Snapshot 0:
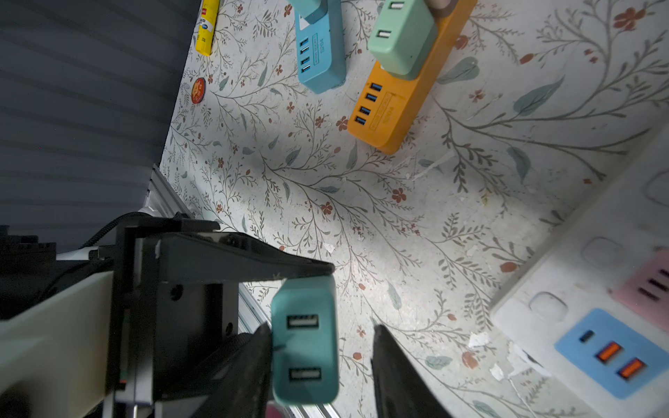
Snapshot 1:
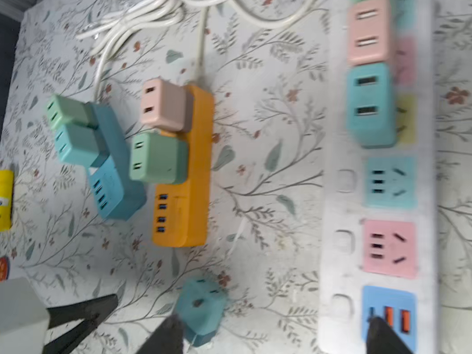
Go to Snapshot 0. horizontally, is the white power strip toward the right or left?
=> Right.
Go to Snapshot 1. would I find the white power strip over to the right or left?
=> Right.
